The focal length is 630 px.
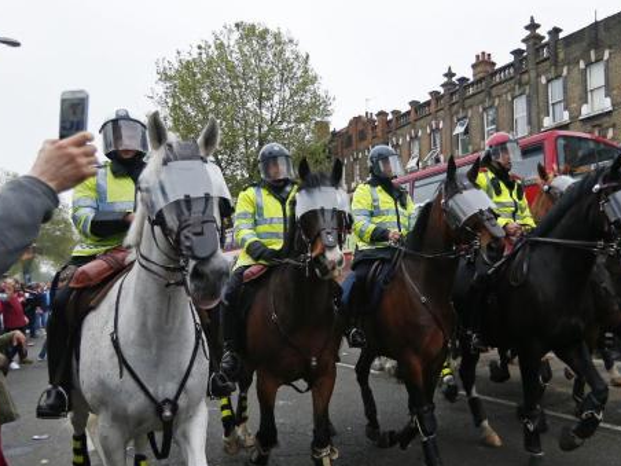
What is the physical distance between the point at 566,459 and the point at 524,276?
1.74 m

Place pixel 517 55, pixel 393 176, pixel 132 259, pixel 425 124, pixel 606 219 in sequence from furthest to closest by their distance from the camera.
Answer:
1. pixel 425 124
2. pixel 517 55
3. pixel 393 176
4. pixel 606 219
5. pixel 132 259

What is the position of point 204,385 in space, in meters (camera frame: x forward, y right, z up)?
(3.67, -0.60, -0.88)

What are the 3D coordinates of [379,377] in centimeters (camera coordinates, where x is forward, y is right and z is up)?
(1060, 121, -248)

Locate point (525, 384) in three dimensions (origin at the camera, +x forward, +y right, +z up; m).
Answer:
(5.42, 1.94, -1.36)

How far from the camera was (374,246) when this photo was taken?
6188 millimetres

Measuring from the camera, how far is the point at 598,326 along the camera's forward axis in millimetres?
6666

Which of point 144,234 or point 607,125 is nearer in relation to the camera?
point 144,234

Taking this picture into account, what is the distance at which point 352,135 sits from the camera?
151 ft

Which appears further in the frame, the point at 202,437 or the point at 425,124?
the point at 425,124

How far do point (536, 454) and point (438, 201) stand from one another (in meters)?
2.32

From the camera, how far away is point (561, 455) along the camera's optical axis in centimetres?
566

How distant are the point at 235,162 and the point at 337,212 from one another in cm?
2453

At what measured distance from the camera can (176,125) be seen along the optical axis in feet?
89.8

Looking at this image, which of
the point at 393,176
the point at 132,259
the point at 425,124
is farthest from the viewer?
the point at 425,124

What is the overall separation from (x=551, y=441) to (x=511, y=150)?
11.0 feet

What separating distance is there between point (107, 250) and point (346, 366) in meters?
7.88

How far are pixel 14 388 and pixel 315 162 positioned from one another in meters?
19.6

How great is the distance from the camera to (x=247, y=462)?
542cm

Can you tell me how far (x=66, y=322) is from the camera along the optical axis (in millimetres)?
4391

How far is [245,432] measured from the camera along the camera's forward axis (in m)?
6.44

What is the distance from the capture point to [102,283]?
420 cm
